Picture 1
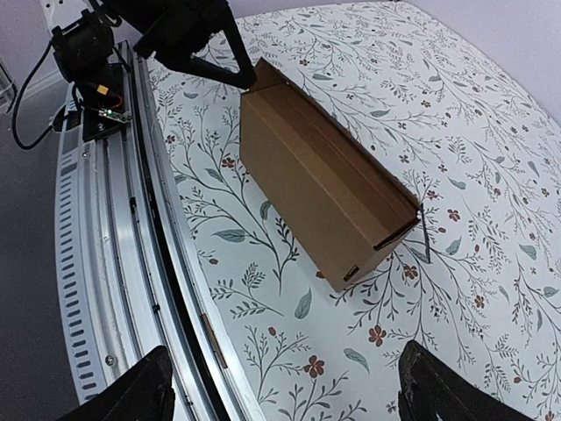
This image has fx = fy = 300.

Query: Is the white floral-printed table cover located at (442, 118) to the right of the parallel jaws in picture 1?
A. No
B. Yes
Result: B. Yes
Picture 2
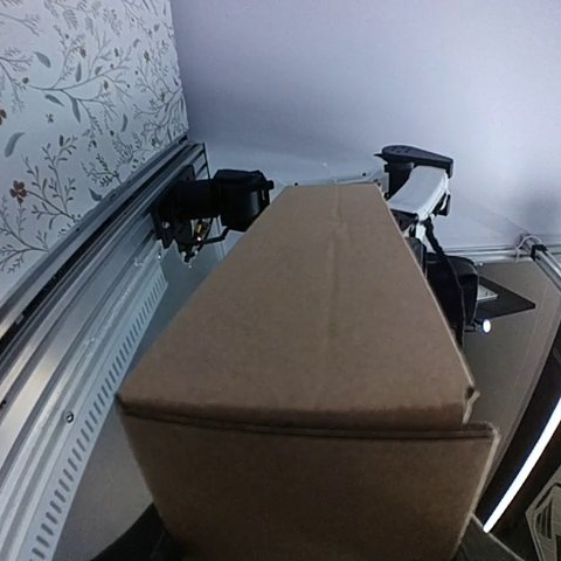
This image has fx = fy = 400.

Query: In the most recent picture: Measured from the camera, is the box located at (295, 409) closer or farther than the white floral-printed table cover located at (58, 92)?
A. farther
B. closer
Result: B. closer
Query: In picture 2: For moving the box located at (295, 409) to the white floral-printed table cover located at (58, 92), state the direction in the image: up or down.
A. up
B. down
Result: A. up
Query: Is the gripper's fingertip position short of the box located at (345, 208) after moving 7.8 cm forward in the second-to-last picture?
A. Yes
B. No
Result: A. Yes
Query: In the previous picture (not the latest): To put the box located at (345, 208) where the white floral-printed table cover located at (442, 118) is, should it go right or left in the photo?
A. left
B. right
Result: B. right
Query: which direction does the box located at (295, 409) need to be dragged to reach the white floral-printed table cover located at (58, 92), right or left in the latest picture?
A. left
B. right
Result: A. left
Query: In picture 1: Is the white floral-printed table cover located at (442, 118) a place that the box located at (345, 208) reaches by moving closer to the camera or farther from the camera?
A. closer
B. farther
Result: B. farther
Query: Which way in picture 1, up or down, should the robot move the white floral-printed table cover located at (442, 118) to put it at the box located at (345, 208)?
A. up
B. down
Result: B. down
